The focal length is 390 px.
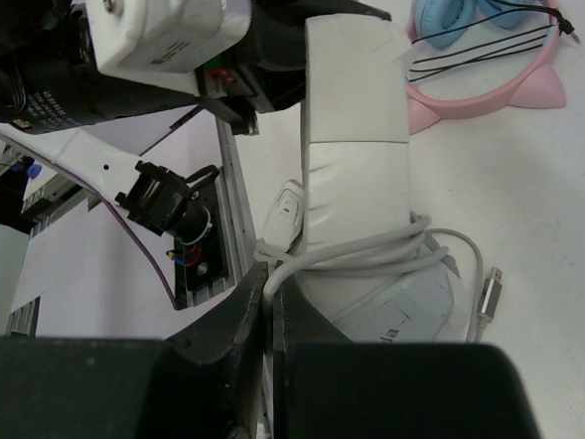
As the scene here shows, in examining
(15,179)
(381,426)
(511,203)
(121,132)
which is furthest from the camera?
(15,179)

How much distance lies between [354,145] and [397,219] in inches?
1.25

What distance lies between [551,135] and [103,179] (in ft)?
1.634

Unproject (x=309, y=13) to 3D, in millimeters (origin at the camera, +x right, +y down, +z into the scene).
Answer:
(8, -99, 189)

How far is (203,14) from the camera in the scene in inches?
4.05

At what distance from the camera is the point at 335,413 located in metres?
0.030

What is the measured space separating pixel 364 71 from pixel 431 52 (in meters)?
0.443

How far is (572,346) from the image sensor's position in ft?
0.990

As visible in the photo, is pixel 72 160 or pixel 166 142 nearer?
pixel 72 160

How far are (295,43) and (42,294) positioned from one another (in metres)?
0.857

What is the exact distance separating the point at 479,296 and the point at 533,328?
0.049m

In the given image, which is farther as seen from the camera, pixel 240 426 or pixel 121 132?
pixel 121 132

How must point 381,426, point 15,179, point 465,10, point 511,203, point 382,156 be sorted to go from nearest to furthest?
point 381,426, point 382,156, point 511,203, point 465,10, point 15,179

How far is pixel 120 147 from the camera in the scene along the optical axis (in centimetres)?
83.1

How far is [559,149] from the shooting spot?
0.378 metres

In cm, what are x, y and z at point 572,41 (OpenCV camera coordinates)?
(30.4, -19.4, 42.5)

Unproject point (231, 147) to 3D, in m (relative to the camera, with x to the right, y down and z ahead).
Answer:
(-0.107, -0.126, 0.686)

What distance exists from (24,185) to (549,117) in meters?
1.471

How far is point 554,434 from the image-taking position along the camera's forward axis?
0.283 m

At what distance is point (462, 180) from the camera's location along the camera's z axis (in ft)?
1.373

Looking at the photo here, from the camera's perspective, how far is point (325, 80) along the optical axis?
150mm

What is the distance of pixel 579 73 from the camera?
40.4cm
